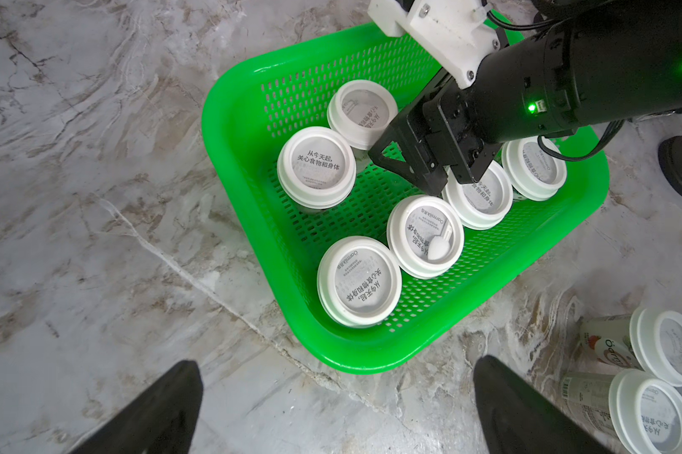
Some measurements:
Would packing the yogurt cup at (x=651, y=340) away shrink the tally of items left of the gripper in the camera's view? -> No
If you covered the half of the photo that does show the yogurt cup at (x=651, y=340), which half would stay visible, left or right? -> Left
